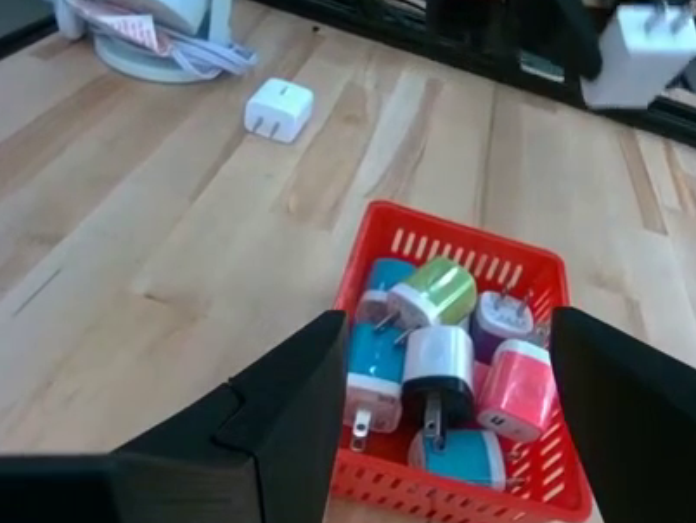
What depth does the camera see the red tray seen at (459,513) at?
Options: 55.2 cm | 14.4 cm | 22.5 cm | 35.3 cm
22.5 cm
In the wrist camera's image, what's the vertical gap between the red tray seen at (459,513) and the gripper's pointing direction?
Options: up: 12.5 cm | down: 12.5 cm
down: 12.5 cm
